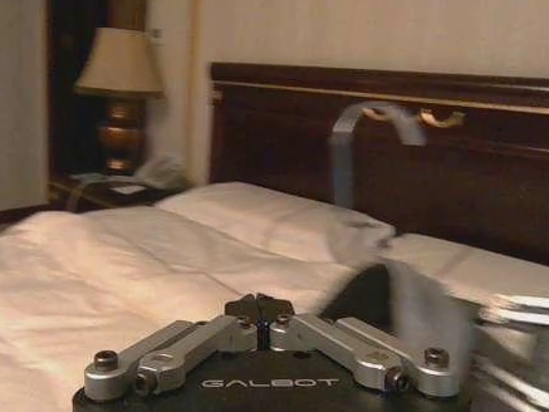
**Question:** What's the camera's distance to the spot at <175, 30>? I need it in centimetres.
**Answer:** 251 cm

**Question:** What's the as-the-crow-flies distance from the spot at <87, 89> to the spot at <363, 191>? I need it in centimetres.
**Answer:** 144 cm

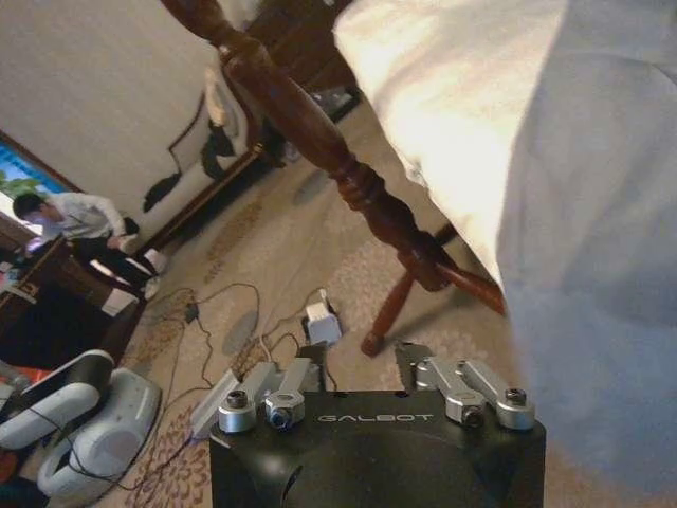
**Question:** What's the camera's distance to the spot at <119, 142>? I need it in centimetres.
**Answer:** 335 cm

**Question:** What's the as-the-crow-flies distance from the spot at <105, 182> to the spot at <572, 55>? I need it in centimetres.
**Answer:** 376 cm

